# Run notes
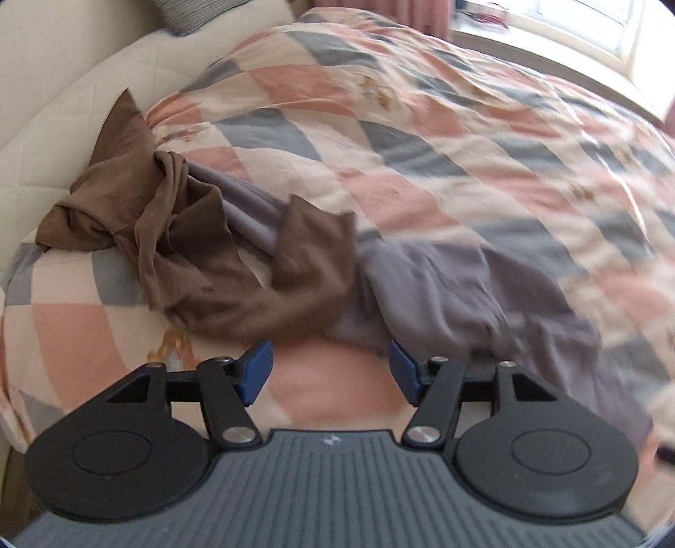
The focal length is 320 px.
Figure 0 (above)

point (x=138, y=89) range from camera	55.6 centimetres
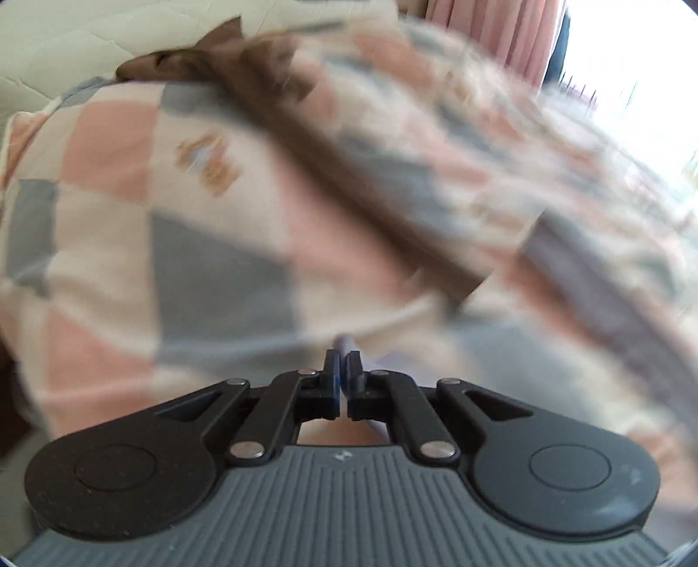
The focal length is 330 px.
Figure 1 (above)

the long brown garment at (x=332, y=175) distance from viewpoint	30.6 centimetres
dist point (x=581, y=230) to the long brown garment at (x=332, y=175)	39.8 centimetres
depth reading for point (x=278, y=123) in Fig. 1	30.5 centimetres
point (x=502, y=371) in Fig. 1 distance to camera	23.9 centimetres
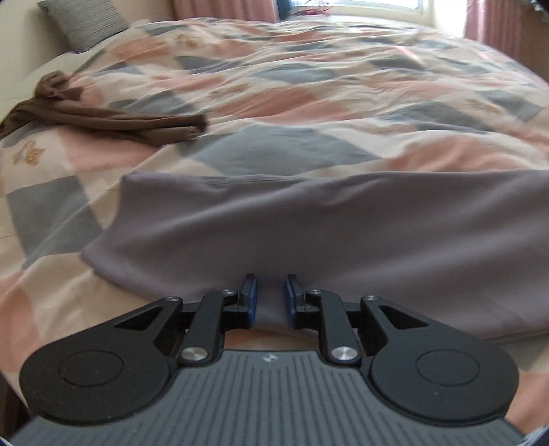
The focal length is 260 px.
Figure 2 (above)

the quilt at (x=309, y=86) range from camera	38.3 centimetres
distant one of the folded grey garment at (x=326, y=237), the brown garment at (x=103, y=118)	the brown garment
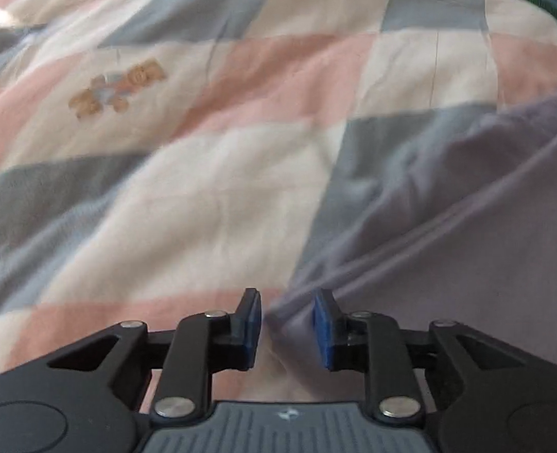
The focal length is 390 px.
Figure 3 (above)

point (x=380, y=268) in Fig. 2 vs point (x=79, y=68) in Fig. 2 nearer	point (x=380, y=268) in Fig. 2
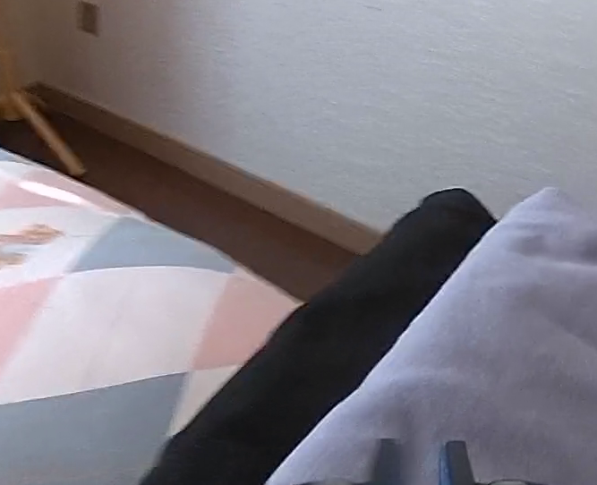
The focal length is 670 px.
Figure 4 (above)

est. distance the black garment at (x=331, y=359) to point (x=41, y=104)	180.2 centimetres
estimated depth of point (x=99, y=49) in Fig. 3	29.5 centimetres
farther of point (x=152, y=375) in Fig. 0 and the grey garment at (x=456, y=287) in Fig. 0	the grey garment at (x=456, y=287) in Fig. 0
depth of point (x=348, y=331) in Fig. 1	24.2 centimetres
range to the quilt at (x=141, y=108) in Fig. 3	26.5 centimetres
